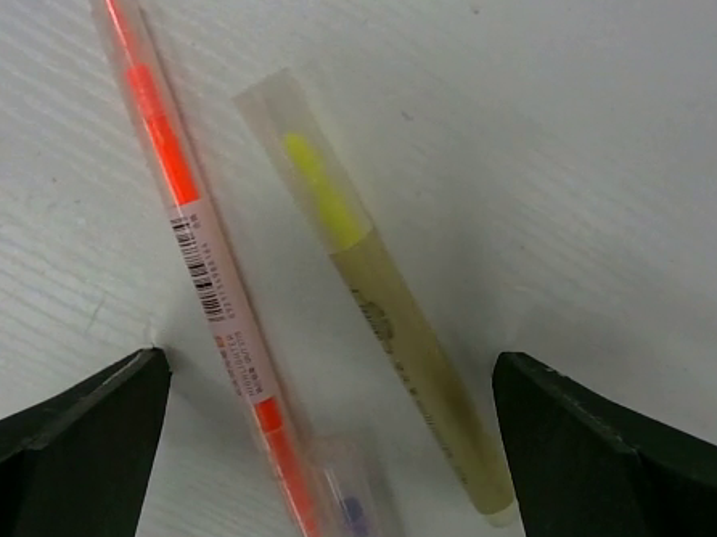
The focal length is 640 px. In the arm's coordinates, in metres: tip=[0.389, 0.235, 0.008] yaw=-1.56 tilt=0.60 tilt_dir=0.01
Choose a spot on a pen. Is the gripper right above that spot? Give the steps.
Pen: pixel (131, 52)
Spot straight below the gripper: (327, 359)
Error right in the picture: about -0.040 m
Error up in the picture: about 0.069 m
Picture right, in the arm's axes = (cos(yaw), sin(yaw)) = (cos(-1.56), sin(-1.56)) = (0.011, -1.000)
Picture up, in the arm's axes = (-sin(yaw), cos(yaw)) = (1.000, 0.011)
Move = error right * picture right + error up * picture up = -0.040 * (0.011, -1.000) + 0.069 * (1.000, 0.011) = (0.069, 0.041) m
New position = tip + move = (0.389, 0.235) + (0.069, 0.041) = (0.458, 0.276) m
Length of the move = sqrt(0.069^2 + 0.041^2) = 0.080 m
Lined up (within 0.02 m)? 0.080 >= 0.02, so no
